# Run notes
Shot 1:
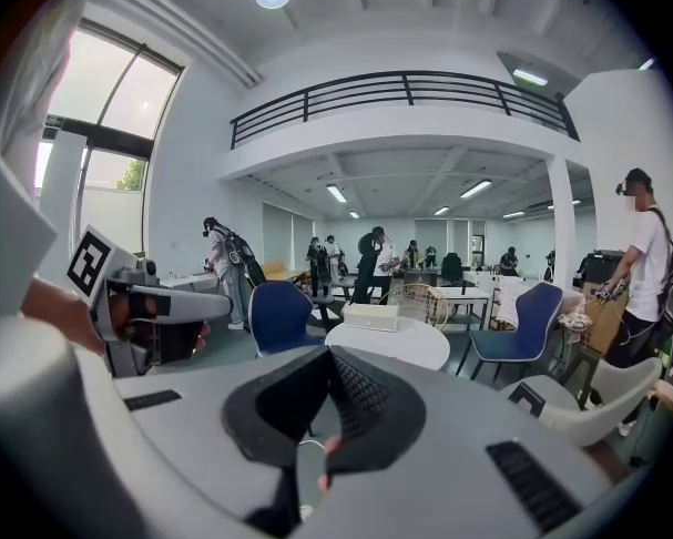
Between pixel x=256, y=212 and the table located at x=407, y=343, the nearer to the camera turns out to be the table located at x=407, y=343.
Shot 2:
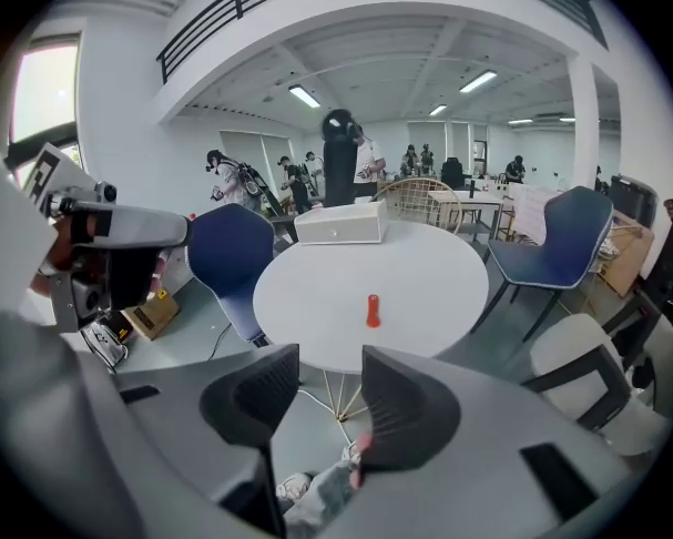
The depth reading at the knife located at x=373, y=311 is 0.23 m.
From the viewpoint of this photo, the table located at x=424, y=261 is 0.31 m away.
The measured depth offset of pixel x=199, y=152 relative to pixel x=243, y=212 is 1.21 m.
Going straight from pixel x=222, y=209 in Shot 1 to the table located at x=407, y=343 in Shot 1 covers 3.33 m.
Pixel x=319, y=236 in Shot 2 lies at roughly 0.45 m from the camera.
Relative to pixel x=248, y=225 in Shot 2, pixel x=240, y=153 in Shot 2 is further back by 2.13 m.
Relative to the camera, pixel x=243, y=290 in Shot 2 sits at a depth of 0.77 m.
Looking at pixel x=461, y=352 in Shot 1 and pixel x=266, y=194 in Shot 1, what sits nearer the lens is pixel x=461, y=352 in Shot 1.
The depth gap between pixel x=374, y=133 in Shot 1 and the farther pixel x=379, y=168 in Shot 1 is 1.30 m.
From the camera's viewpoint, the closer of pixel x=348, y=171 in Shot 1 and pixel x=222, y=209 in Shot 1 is pixel x=222, y=209 in Shot 1.
